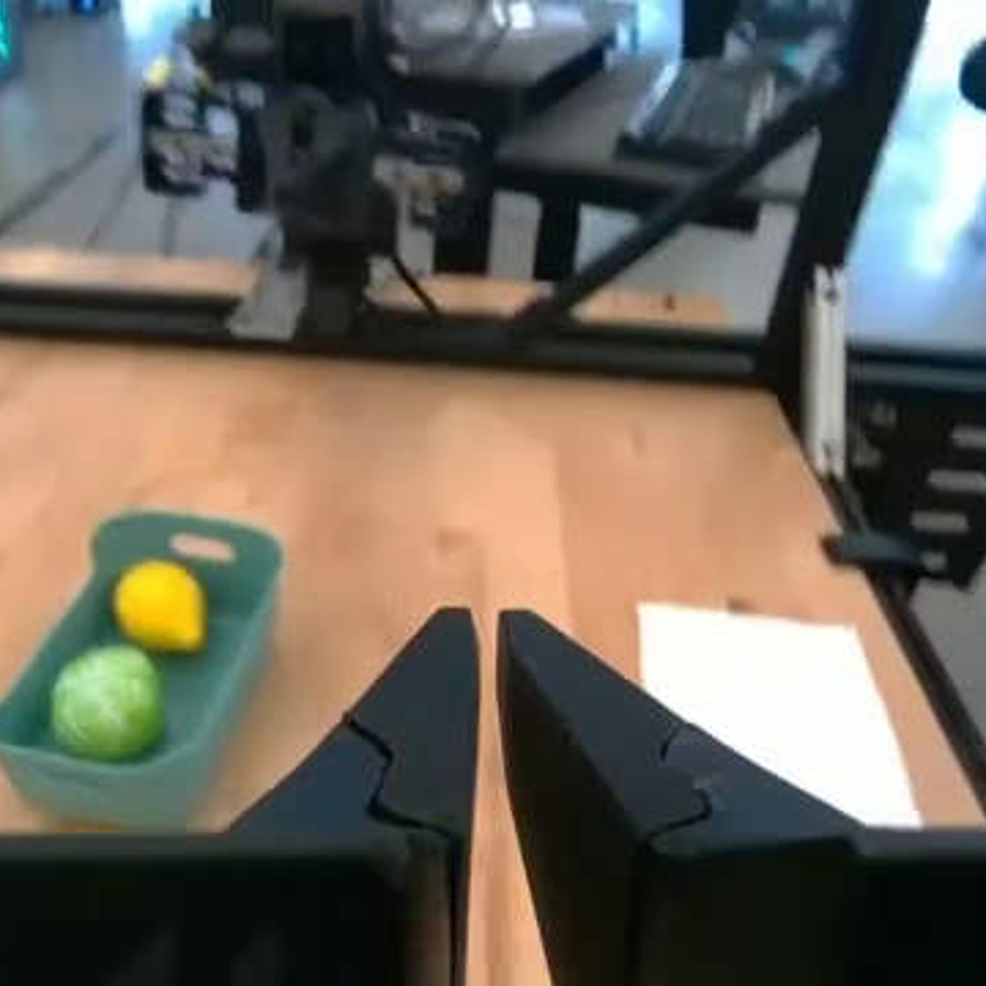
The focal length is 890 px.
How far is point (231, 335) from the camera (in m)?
0.717
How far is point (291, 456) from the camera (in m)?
0.614
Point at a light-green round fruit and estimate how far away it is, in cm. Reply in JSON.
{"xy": [110, 683], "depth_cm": 38.9}
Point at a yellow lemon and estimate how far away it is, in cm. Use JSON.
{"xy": [160, 592], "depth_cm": 44.1}
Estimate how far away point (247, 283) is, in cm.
80.4
